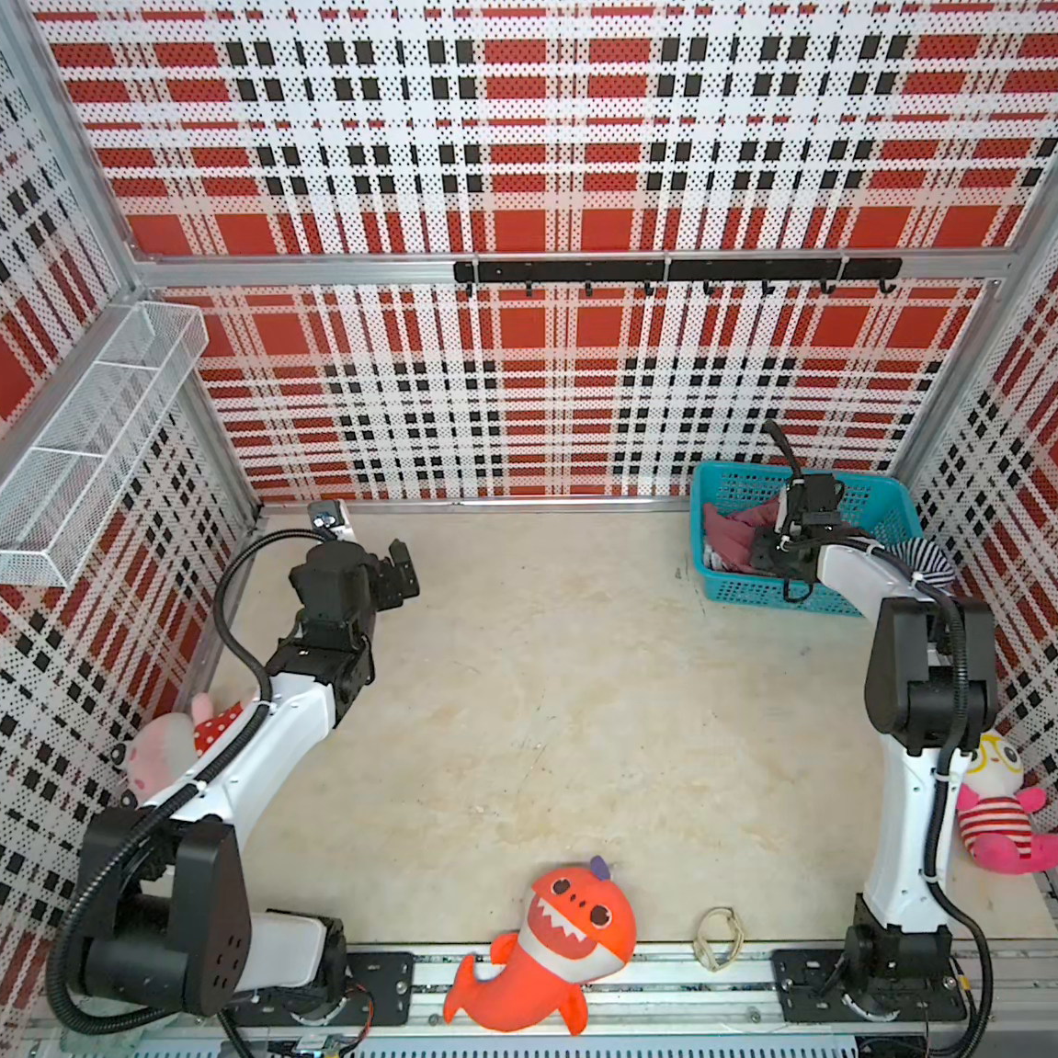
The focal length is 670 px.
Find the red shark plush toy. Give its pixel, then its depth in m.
(585, 908), 0.722 m
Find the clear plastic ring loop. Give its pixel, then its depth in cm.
(722, 909), 79.7 cm
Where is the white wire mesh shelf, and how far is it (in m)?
(39, 529), 0.698 m
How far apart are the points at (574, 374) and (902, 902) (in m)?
0.823
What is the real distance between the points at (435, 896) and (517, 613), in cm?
43.7
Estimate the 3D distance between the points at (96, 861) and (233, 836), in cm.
8.2
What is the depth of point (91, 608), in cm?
85.0
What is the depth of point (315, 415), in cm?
113.5
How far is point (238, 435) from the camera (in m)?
1.157
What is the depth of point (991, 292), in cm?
94.1
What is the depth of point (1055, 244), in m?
0.871
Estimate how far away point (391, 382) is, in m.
1.089
